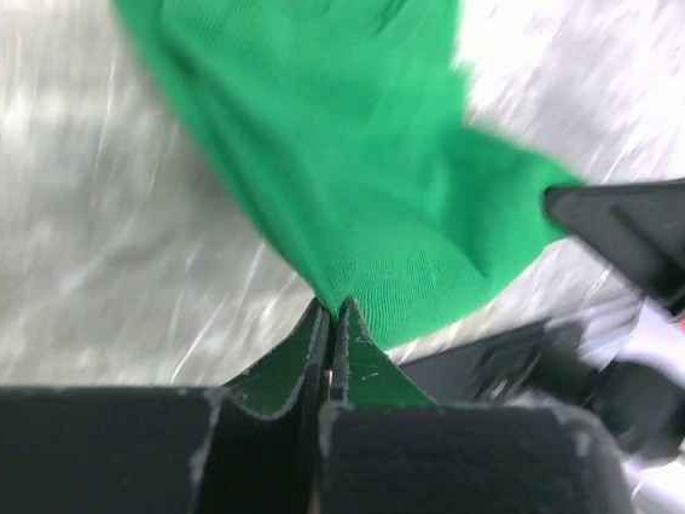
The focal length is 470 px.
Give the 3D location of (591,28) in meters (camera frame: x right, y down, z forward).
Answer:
(0.215, -0.198, 0.397)

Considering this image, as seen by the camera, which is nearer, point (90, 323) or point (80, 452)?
point (80, 452)

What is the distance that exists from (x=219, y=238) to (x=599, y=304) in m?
0.52

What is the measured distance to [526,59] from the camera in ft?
1.17

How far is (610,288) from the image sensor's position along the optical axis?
59.5 cm

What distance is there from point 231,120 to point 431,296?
123mm

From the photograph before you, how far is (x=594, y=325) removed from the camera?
0.60m

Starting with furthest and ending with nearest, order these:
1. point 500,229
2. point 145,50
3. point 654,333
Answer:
point 654,333
point 500,229
point 145,50

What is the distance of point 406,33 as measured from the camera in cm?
27.4

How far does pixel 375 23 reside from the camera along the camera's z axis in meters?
0.26

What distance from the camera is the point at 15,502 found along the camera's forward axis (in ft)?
0.10

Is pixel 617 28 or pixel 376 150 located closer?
pixel 376 150

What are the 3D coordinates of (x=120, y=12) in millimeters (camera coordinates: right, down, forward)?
(-89, -98, 190)

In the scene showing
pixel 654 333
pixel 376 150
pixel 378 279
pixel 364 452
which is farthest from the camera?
pixel 654 333

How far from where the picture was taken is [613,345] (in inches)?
26.09

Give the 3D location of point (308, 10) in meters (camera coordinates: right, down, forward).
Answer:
(-0.017, -0.124, 0.236)

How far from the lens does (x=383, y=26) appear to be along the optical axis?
10.35 inches

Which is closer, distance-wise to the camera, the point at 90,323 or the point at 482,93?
the point at 90,323

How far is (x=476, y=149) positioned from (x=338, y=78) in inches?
3.87

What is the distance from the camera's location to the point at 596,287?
564 mm

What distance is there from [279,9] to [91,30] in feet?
0.28

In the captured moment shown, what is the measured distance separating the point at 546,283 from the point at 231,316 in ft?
1.14

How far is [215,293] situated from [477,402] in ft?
1.01
